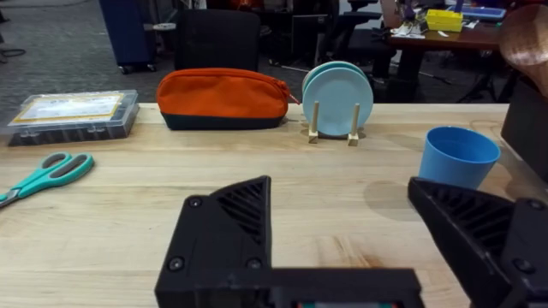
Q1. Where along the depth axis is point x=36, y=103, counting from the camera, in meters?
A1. The distance from the camera to point x=36, y=103 is 0.581 m.

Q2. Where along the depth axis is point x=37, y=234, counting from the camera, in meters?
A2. The distance from the camera to point x=37, y=234 is 0.369 m.

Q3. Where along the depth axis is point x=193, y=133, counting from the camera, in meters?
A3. The distance from the camera to point x=193, y=133 is 0.548 m.

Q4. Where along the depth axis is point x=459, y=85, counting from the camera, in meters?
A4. The distance from the camera to point x=459, y=85 is 2.451 m.

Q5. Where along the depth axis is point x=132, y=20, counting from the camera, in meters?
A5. The distance from the camera to point x=132, y=20 is 2.495 m.

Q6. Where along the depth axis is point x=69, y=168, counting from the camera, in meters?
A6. The distance from the camera to point x=69, y=168 is 0.462 m.

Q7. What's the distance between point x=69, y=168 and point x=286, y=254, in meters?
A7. The estimated distance from point x=286, y=254 to point x=69, y=168 is 0.348 m.

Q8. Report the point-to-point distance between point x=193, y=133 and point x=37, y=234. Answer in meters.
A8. The estimated distance from point x=37, y=234 to point x=193, y=133 is 0.265 m.

